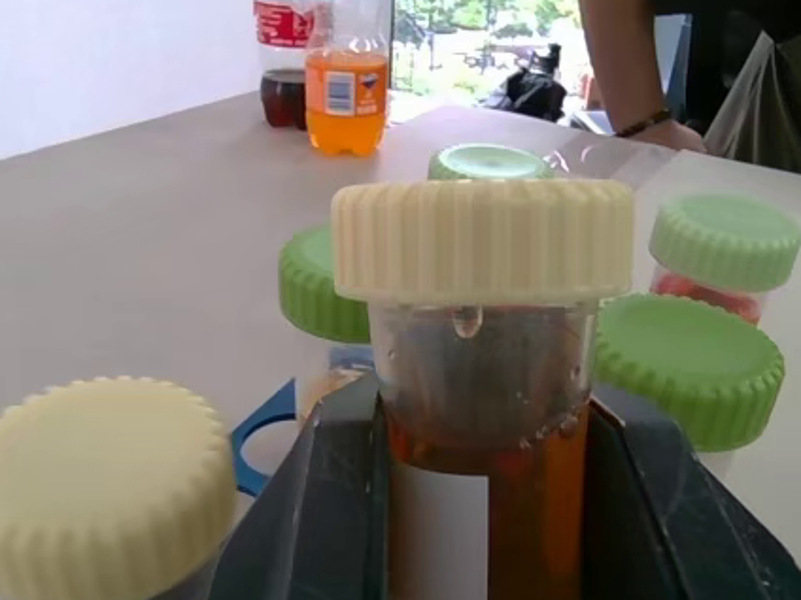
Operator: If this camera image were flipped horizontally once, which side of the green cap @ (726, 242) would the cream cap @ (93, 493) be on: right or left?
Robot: right
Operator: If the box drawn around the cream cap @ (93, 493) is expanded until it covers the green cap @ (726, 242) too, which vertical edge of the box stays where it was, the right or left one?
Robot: left
